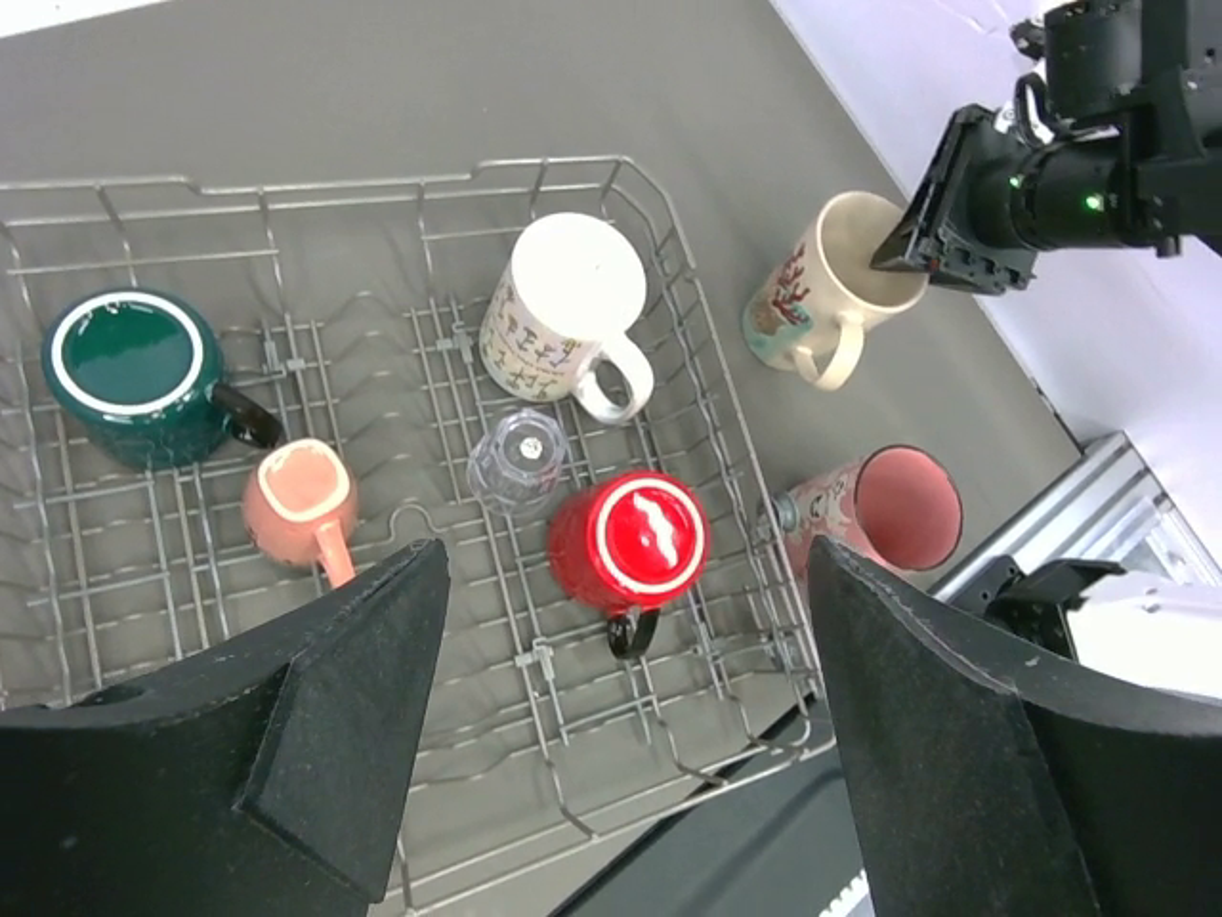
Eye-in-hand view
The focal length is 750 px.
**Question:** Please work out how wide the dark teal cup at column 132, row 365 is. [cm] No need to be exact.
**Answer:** 8 centimetres

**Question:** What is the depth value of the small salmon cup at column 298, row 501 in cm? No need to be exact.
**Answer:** 40 centimetres

